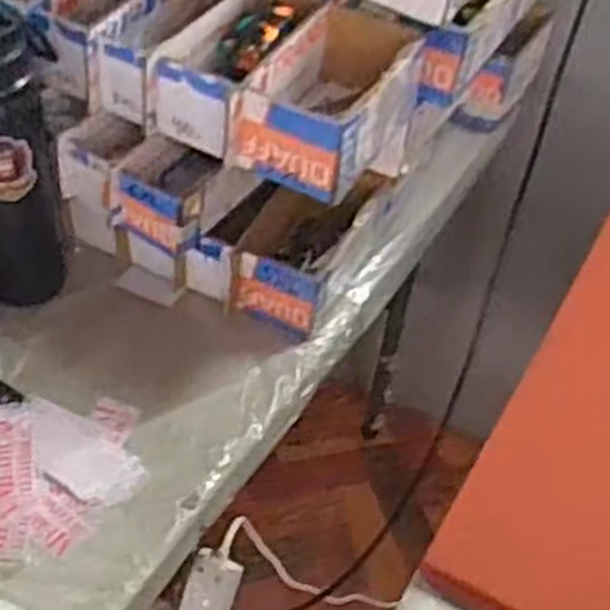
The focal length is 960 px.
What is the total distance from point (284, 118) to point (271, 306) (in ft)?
0.68

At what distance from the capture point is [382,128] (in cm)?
81.4

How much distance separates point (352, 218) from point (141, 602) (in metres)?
0.41

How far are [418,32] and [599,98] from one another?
0.42 meters

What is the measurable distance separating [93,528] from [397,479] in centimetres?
113.6

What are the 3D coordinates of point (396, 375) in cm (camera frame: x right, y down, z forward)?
(14.9, 12.0, 158.8)

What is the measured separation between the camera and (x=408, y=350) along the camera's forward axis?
1.57 metres

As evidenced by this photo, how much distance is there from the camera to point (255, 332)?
914 mm

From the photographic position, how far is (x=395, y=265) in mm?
994

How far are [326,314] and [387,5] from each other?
0.899ft

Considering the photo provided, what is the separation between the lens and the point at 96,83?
0.81 meters

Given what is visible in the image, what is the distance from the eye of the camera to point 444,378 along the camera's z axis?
1539mm

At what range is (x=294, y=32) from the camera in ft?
2.66

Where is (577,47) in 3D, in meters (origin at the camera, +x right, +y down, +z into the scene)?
(0.311, -0.293, 1.162)

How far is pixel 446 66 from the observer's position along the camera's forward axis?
872 millimetres

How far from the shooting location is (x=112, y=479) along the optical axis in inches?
30.27

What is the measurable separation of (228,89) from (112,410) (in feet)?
0.95

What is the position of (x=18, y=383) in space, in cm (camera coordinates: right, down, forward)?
(-25.7, 7.1, 84.0)
